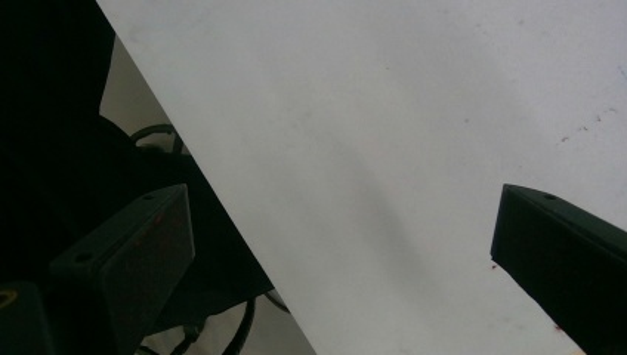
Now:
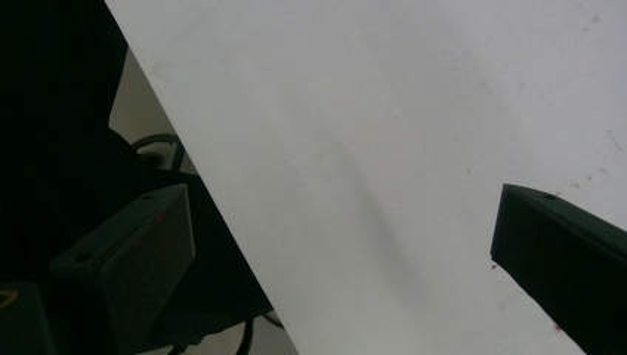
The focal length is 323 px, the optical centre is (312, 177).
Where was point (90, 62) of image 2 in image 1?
[74, 44]
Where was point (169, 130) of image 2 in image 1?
[165, 120]
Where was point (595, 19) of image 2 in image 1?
out of view
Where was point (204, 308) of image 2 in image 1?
[204, 287]
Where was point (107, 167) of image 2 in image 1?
[97, 150]
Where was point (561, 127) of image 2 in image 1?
[565, 66]
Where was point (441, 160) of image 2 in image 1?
[437, 110]
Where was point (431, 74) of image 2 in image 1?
[422, 19]
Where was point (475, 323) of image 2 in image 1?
[480, 281]
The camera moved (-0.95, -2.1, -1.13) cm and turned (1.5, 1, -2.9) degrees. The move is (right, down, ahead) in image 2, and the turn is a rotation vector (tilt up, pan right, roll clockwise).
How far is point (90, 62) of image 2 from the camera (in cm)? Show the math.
Same point in image 1: (74, 44)
Lens distortion: small
With the camera's turn undone = (74, 44) rotated by (-1.5, -1, 2.9) degrees = (75, 40)
Shift in y = 40 - 62 = -22 px
Pixels from centre = 40 - 177 = -137 px
Depth = (focal length * move down - pixels from centre * move ahead) / shift = (323 * (-2.1) - (-137) * (-1.13)) / (-22) = (-678.3 - 154.81) / (-22) = -833.11 / (-22) = 37.9 cm
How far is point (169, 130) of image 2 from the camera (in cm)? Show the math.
Same point in image 1: (165, 120)
Lens distortion: small
With the camera's turn undone = (165, 120) rotated by (-1.5, -1, 2.9) degrees = (162, 121)
Shift in y = 121 - 130 = -9 px, too small to triangulate
Depth by eye ≈ 85.4 cm
